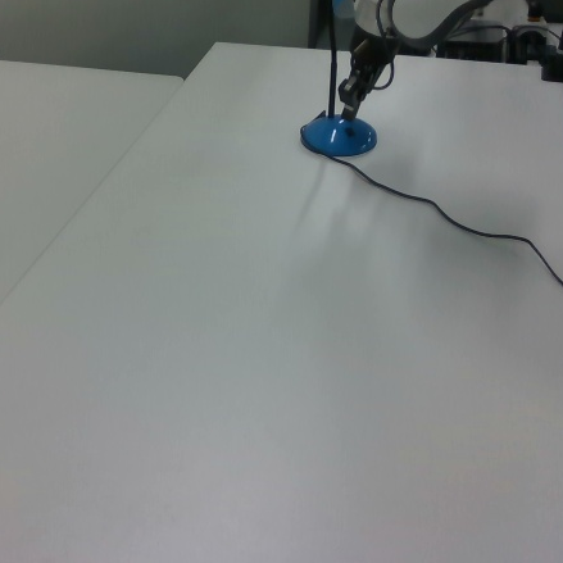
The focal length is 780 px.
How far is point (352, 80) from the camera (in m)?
1.248
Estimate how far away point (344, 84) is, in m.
1.249
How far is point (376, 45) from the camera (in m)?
1.202
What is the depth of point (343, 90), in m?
1.254
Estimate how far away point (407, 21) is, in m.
1.040
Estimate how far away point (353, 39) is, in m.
1.233
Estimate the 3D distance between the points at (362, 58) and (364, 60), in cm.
0.6
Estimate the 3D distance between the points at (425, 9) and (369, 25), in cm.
16.7
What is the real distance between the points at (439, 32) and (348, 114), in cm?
30.7
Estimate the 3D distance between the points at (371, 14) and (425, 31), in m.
0.153
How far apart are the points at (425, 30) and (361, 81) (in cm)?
22.5
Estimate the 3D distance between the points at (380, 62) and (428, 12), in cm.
20.6
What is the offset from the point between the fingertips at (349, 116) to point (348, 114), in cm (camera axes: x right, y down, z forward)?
-0.6, 0.1, -1.7
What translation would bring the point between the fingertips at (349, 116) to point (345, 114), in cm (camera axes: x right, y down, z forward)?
-1.0, 0.1, -1.6
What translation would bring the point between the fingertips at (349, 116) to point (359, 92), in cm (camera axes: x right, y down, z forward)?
0.3, -2.8, -5.9
